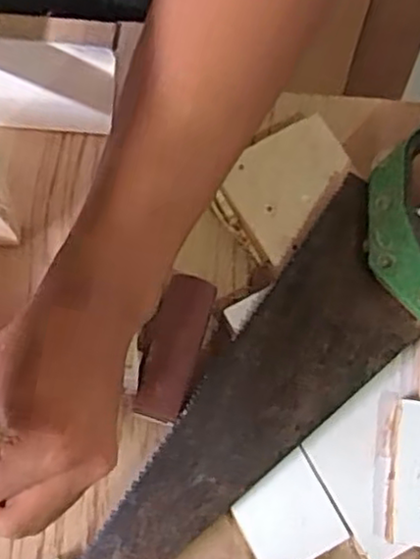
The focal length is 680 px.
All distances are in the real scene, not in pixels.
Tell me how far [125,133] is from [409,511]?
0.977 feet

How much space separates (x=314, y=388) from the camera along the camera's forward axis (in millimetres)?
456

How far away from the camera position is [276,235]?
0.510 m

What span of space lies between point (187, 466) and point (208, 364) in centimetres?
7.3

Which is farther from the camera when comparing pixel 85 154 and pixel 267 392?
pixel 85 154

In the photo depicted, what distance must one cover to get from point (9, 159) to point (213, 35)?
0.234m

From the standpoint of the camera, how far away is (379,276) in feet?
1.549

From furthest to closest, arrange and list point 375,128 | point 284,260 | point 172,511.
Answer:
point 375,128 → point 284,260 → point 172,511

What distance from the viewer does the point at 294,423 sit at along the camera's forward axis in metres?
0.450

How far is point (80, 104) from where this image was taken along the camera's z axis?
20.31 inches

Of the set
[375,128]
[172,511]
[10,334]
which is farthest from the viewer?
[375,128]

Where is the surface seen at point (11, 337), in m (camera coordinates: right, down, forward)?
(-0.099, 0.030, 0.336)

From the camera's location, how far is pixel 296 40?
1.211 ft

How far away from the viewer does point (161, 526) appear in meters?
0.434

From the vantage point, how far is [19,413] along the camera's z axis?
0.312 meters

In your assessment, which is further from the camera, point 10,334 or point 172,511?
point 172,511

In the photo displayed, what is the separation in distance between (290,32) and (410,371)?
23.6cm

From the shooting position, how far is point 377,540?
440 millimetres

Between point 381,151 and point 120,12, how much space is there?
22.8 centimetres

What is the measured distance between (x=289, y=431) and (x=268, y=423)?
16 millimetres

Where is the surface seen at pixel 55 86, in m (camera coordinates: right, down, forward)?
(-0.106, -0.128, 0.496)

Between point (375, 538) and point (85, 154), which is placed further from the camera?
point (85, 154)

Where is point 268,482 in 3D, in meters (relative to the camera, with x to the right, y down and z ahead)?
(0.040, 0.139, 0.447)
